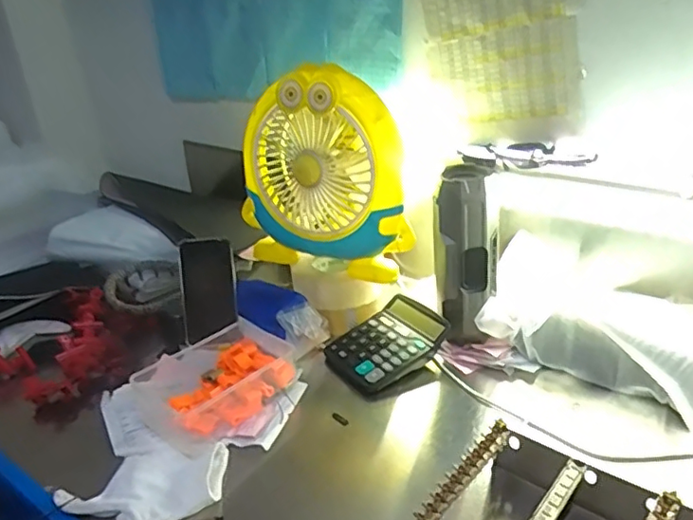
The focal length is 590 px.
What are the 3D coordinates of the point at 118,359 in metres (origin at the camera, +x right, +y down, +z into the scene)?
(-0.315, 0.137, 0.824)

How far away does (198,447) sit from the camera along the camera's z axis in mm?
661

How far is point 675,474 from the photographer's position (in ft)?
2.15

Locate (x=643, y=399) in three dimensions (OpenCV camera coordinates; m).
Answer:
(0.354, 0.166, 0.700)

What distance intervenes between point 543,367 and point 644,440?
140mm

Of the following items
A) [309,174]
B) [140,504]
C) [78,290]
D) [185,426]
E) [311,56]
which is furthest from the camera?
[311,56]

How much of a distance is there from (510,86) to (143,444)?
0.63 m

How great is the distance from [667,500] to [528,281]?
405 mm

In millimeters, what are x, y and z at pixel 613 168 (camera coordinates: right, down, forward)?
(328, -112, 719)

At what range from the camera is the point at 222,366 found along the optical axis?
0.76m

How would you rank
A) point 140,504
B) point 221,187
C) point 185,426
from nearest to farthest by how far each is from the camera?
point 140,504
point 185,426
point 221,187

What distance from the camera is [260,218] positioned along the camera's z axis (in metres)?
0.86

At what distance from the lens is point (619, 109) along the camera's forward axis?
68.6 cm

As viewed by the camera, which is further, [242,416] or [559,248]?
[559,248]

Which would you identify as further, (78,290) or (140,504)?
(78,290)

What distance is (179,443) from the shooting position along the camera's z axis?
65.8 centimetres

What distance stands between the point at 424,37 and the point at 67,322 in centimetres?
67.3

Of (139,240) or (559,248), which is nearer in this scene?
(559,248)

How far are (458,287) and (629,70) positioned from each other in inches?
12.74

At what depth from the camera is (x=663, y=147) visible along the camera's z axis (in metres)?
0.67

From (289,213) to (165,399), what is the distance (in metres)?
0.29

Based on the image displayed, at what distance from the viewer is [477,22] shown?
0.78 meters

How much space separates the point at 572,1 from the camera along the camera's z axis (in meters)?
0.70
